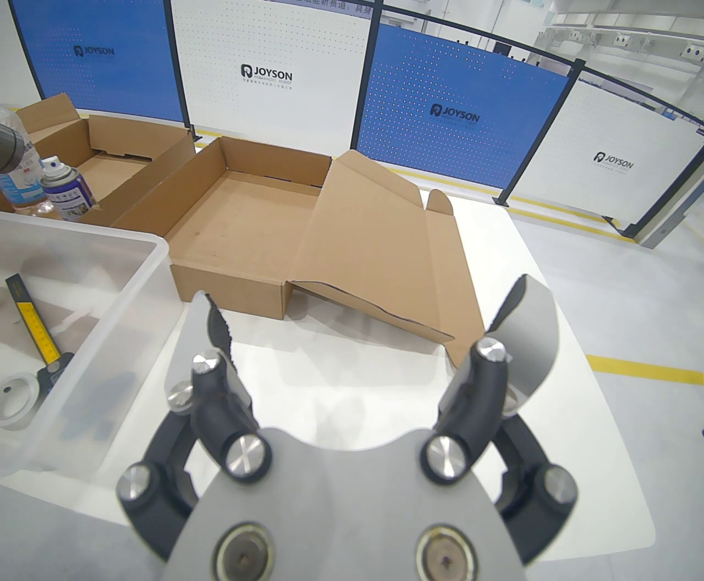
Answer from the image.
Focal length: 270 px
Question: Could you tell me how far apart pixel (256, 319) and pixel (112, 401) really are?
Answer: 14.7 centimetres

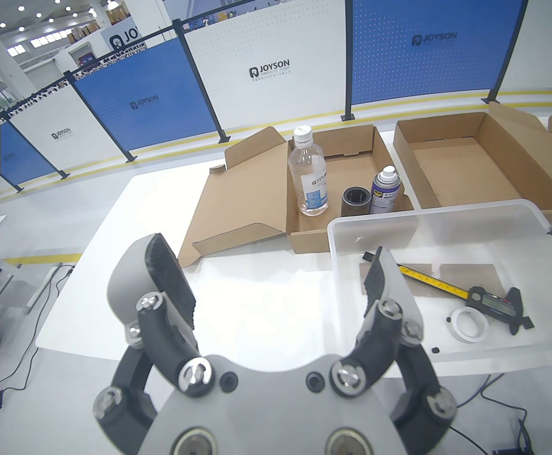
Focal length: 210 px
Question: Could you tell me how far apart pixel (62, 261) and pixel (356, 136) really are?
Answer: 266.2 centimetres

